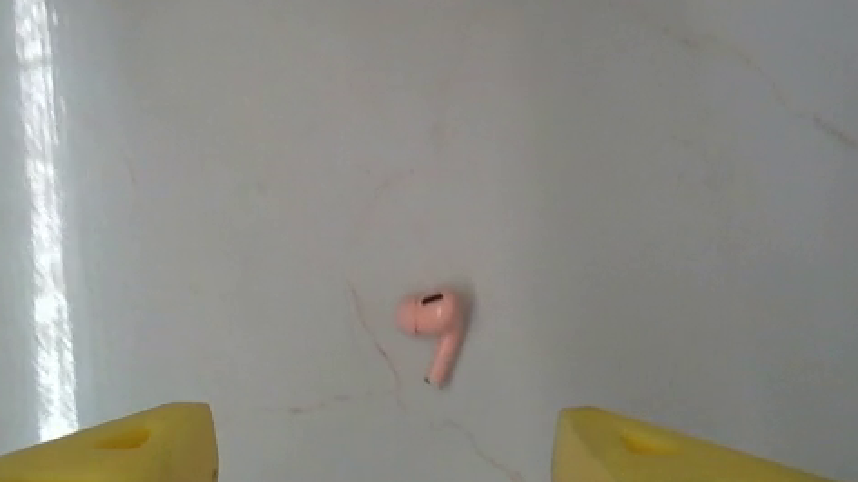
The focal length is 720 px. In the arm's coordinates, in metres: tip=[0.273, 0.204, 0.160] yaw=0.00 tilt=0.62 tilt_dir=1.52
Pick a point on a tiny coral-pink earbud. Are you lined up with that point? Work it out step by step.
Tiny coral-pink earbud: at (434, 325)
Spot straight below the gripper: (367, 350)
Offset right in the image ≈ 0.021 m
Offset up in the image ≈ 0.009 m
Image right, in the arm's axes = (cos(yaw), sin(yaw)) = (cos(0.00), sin(0.00)) = (1.000, 0.000)
Image up, in the arm's axes = (-sin(yaw), cos(yaw)) = (0.000, 1.000)
Move = offset right * image right + offset up * image up = 0.021 * (1.000, 0.000) + 0.009 * (0.000, 1.000) = (0.021, 0.009) m
Goal = tip + move = (0.273, 0.204) + (0.021, 0.009) = (0.294, 0.213) m
Length of the move = sqrt(0.021^2 + 0.009^2) = 0.023 m
Lined up (within 0.02 m)? 0.023 >= 0.02, so no
